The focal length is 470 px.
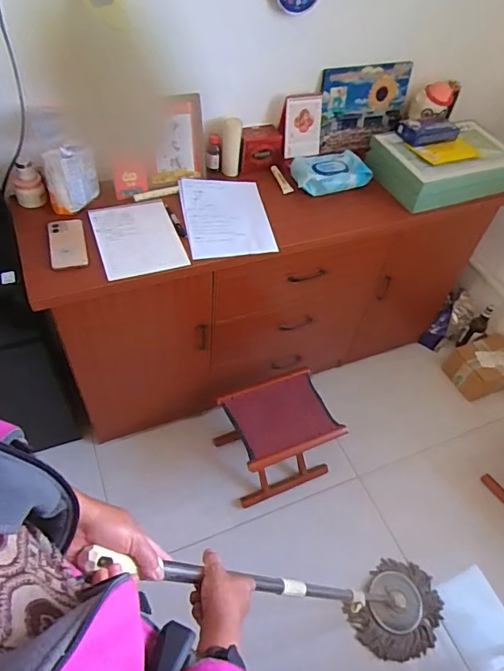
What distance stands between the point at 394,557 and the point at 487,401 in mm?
686

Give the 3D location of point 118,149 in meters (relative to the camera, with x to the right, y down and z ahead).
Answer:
(-0.309, -0.432, 1.087)

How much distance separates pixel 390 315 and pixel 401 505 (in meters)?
0.625

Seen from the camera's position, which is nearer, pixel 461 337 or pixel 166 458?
pixel 166 458

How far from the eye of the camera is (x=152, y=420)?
1464 mm

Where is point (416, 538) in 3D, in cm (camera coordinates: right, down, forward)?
(52.9, 65.4, 150.8)

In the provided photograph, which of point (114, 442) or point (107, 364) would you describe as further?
point (114, 442)

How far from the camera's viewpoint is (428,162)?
1.237 m

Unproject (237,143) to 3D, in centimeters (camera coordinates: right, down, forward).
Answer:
(-3.5, -48.1, 117.5)

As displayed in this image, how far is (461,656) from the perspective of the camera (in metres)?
1.225

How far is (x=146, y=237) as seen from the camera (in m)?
1.093

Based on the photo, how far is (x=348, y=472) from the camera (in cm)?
149.4

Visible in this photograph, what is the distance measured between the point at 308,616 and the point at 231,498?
38.0cm

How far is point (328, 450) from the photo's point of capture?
1505mm

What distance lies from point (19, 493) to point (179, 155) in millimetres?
1005

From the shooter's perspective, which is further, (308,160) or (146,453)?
(146,453)

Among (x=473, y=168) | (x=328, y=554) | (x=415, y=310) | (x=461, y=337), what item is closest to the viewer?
(x=473, y=168)

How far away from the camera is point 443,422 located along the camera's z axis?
1644 millimetres

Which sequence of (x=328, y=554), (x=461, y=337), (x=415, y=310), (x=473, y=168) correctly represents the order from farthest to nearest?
(x=461, y=337) > (x=415, y=310) > (x=328, y=554) > (x=473, y=168)

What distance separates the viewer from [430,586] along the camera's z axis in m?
1.305

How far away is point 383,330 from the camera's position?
1.642 m

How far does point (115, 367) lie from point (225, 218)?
512 mm

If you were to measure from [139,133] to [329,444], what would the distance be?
41.58 inches
